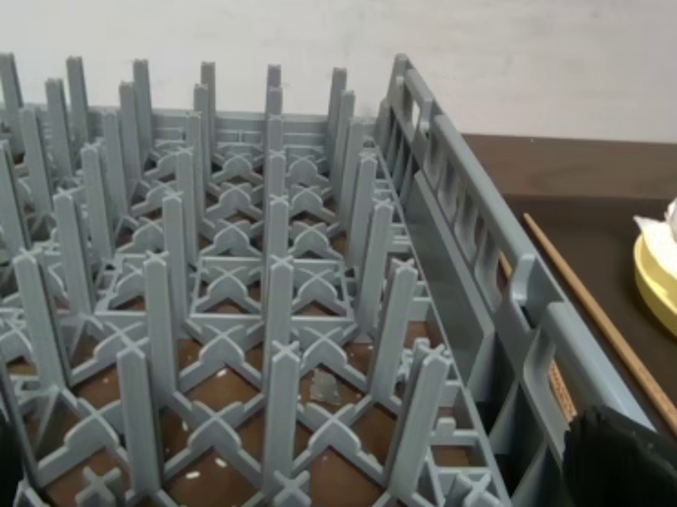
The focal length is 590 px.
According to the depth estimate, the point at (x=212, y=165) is 497 mm from the camera.
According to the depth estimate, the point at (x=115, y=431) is 266 mm from the camera.
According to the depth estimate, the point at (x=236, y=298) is 351 mm from the camera.
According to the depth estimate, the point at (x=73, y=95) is 460 mm from the camera.
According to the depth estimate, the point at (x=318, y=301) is 358 mm from the camera.
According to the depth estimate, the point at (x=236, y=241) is 390 mm from the camera.
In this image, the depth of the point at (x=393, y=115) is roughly 503 mm.
